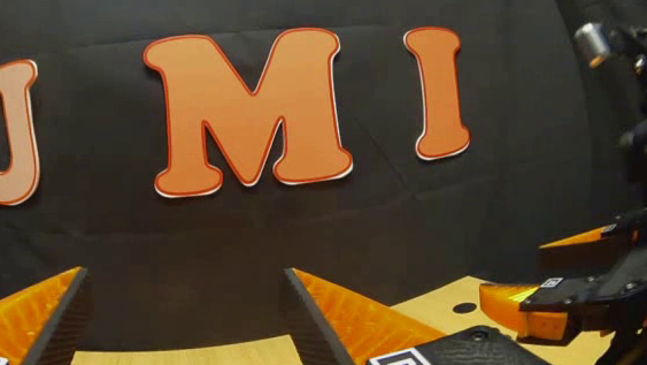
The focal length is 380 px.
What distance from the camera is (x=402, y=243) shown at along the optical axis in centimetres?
81.5

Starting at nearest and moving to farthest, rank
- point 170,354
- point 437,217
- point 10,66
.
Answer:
point 10,66
point 170,354
point 437,217

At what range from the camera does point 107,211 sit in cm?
58.8

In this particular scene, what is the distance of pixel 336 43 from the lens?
675 millimetres

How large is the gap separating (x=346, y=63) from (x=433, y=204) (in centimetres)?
40.1

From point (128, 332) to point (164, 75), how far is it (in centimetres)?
60.9

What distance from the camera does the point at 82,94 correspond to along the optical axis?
531 mm

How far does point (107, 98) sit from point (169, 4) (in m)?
0.238

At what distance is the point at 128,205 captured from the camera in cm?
60.0

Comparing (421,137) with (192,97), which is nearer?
(192,97)

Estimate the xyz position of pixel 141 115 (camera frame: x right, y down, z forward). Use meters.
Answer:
(-0.317, -0.130, 0.579)

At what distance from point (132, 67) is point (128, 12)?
0.128 meters

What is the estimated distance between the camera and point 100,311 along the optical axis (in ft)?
2.033

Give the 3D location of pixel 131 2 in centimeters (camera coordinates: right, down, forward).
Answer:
(-33.8, -37.7, 53.4)

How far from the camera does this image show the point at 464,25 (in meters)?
0.795

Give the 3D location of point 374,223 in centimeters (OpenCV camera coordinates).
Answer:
(11.0, 9.9, 77.2)

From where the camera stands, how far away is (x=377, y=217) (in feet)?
2.533

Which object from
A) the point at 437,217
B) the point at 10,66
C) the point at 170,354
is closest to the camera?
the point at 10,66

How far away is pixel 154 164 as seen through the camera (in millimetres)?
604

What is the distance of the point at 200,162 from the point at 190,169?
0.024 meters

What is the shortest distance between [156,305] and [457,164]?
0.727 metres

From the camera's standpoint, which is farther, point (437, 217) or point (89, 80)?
point (437, 217)

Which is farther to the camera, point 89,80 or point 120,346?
point 120,346
